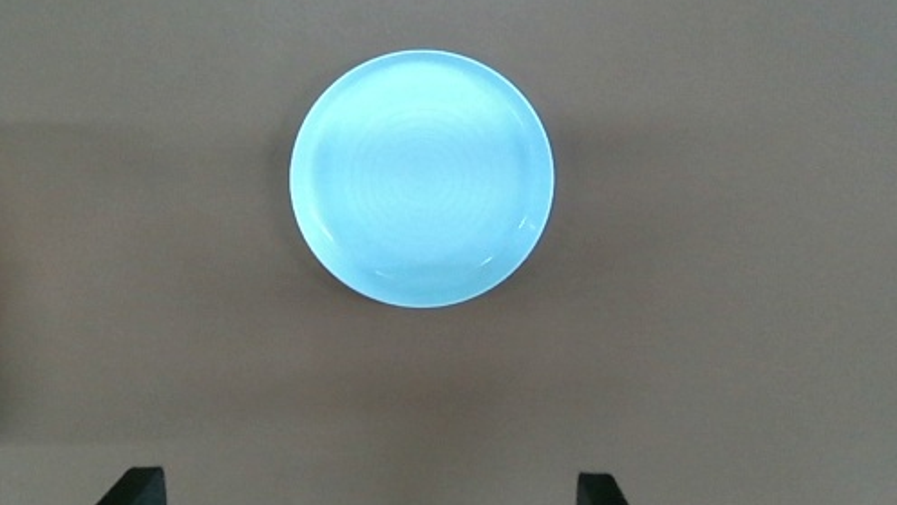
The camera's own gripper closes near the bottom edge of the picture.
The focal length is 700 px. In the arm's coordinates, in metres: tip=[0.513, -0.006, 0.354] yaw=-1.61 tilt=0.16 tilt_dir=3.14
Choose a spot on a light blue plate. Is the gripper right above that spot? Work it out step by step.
Light blue plate: pixel (422, 158)
Spot straight below the gripper: (400, 185)
Offset right in the image ≈ 0.016 m
Offset up in the image ≈ 0.020 m
Image right, in the arm's axes = (cos(yaw), sin(yaw)) = (cos(-1.61), sin(-1.61)) = (-0.039, -0.999)
Image up, in the arm's axes = (-sin(yaw), cos(yaw)) = (0.999, -0.039)
Move = offset right * image right + offset up * image up = 0.016 * (-0.039, -0.999) + 0.020 * (0.999, -0.039) = (0.019, -0.017) m
New position = tip + move = (0.513, -0.006) + (0.019, -0.017) = (0.532, -0.023) m
Distance to move = sqrt(0.019^2 + (-0.017)^2) = 0.025 m
Lined up (within 0.02 m)? 0.025 >= 0.02, so no
